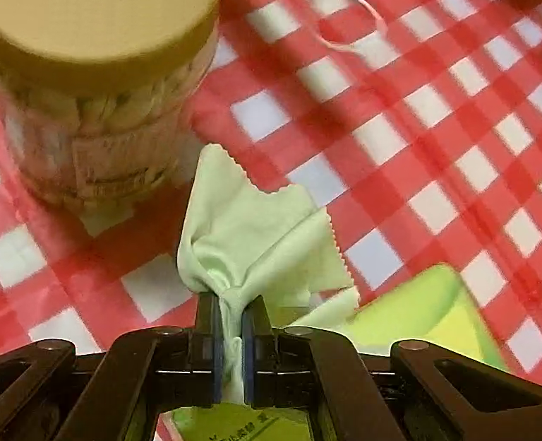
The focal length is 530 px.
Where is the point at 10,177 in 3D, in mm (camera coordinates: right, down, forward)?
(-139, -21, 258)

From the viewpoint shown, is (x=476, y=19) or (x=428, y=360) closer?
(x=428, y=360)

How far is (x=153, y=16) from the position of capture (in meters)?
0.158

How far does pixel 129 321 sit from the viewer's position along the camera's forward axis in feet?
0.815

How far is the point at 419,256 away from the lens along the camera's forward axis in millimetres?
306

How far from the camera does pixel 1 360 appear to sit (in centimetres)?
8.7

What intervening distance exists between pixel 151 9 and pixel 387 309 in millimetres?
140

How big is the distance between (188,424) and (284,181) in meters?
0.166

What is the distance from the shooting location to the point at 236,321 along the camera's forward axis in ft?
0.435

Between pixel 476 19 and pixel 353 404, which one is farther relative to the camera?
pixel 476 19

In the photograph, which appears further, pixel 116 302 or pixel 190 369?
pixel 116 302

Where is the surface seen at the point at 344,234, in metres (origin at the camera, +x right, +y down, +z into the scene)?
(0.041, 0.008, 0.298)

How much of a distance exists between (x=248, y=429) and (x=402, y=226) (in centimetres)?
17.9

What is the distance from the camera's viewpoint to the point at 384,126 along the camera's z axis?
332 millimetres

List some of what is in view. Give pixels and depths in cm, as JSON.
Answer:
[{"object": "jar", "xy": [97, 46], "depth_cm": 14.9}, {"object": "green cloth", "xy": [255, 230], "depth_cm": 15.3}, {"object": "green packet", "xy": [428, 307], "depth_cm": 20.4}]

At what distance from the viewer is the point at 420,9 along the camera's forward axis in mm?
385

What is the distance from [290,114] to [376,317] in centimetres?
15.9

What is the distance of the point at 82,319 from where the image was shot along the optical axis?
243 mm
